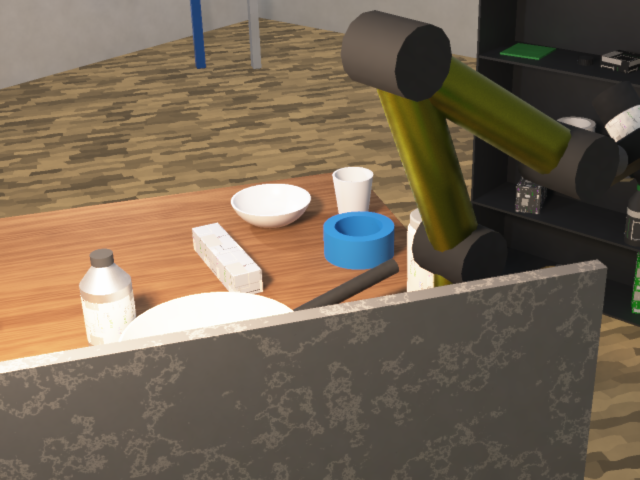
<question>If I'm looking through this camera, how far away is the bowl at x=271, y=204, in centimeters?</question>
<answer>171 cm</answer>
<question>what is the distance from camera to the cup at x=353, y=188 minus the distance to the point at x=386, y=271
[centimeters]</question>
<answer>26 cm</answer>
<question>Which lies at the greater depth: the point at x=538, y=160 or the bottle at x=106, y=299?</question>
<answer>The bottle at x=106, y=299</answer>
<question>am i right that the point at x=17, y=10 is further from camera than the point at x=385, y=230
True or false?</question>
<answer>True</answer>
